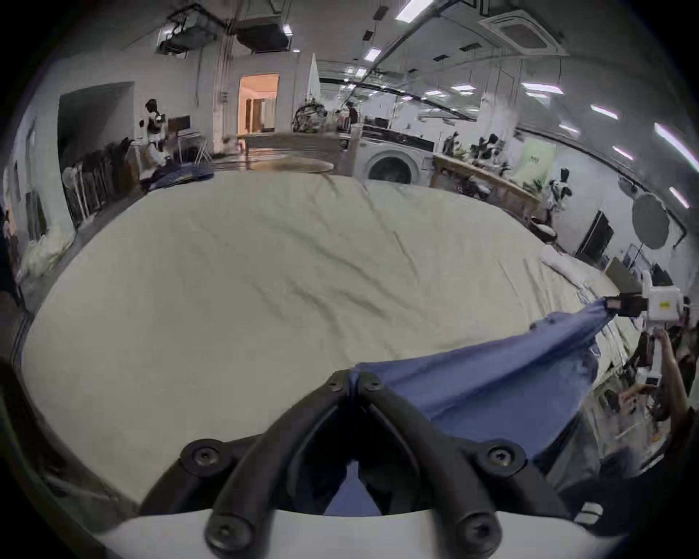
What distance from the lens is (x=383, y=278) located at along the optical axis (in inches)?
14.92

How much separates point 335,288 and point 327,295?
22 millimetres

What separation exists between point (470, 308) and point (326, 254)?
0.993 feet

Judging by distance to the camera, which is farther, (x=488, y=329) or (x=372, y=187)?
(x=372, y=187)

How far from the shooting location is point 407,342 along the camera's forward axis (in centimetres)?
28.3

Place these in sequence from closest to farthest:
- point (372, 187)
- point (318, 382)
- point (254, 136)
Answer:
point (318, 382), point (372, 187), point (254, 136)

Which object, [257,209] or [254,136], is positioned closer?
[257,209]

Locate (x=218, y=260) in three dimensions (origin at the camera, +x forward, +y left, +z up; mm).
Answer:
(340, 248, 37)

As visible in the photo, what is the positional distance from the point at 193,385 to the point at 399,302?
0.325 meters

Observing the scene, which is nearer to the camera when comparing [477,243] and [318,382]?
[318,382]

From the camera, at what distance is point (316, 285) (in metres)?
0.337

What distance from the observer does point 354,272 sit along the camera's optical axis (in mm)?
376

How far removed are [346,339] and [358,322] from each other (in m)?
0.035

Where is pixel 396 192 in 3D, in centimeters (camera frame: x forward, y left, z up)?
(82.4, -20.0, 37.5)

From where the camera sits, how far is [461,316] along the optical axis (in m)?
0.338

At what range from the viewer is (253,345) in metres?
0.242

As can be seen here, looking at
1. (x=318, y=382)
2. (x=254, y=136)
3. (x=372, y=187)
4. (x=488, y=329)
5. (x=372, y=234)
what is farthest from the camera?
(x=254, y=136)

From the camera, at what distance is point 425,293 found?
36.8 cm

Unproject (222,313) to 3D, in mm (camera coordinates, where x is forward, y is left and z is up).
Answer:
(265, 187, -49)

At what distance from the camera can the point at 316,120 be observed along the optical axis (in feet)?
4.194

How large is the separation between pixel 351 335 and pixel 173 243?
0.436m

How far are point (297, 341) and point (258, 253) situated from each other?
0.204 m

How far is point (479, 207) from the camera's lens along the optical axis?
3.178 ft
